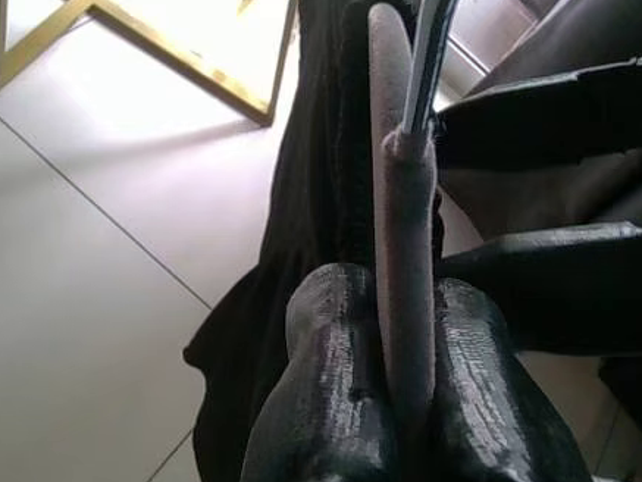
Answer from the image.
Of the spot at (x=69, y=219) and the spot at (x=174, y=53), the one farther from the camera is the spot at (x=174, y=53).
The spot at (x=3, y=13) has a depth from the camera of 76.2 cm.
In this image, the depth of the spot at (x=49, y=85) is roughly 93.6 cm.
